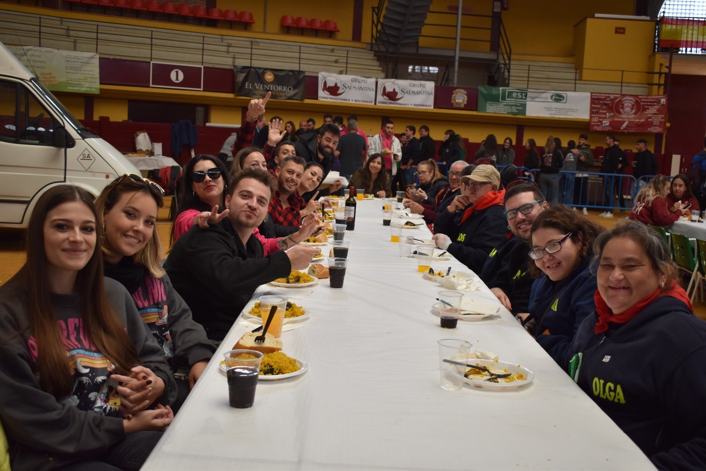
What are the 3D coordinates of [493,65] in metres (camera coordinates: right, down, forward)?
(4.66, -5.61, 20.50)

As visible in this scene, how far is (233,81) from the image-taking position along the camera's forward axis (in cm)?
1659

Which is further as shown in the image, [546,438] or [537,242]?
[537,242]

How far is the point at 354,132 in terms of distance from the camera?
10445 mm

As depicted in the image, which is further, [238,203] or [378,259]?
[378,259]

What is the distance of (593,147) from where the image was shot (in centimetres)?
1870

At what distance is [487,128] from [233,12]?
28.7 ft

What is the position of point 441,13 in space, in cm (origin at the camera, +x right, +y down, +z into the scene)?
(300, -749, 2100)

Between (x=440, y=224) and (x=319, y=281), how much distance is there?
300 cm

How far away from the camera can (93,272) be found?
75.6 inches

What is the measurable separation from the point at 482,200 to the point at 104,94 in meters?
14.3

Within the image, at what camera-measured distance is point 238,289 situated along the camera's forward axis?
270 cm

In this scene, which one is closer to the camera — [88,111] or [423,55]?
[88,111]

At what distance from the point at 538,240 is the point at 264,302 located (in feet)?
4.21

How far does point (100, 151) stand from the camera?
7727 mm

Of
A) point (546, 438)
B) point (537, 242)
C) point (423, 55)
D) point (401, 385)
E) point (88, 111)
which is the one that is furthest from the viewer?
point (423, 55)

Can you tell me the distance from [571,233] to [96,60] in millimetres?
15323

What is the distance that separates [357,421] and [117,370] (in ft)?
2.80

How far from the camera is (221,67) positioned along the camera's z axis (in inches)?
652

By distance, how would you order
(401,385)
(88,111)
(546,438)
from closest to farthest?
(546,438), (401,385), (88,111)

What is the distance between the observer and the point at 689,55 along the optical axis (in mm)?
19281

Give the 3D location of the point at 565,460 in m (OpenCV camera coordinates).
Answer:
(0.48, 0.50, 1.39)

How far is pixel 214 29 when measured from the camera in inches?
734
